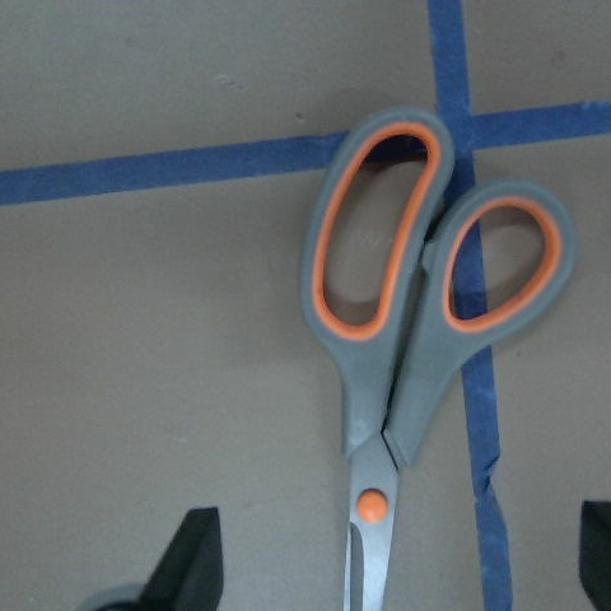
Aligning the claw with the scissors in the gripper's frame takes 0 centimeters right and 4 centimeters up.
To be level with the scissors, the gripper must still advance 3 centimeters.
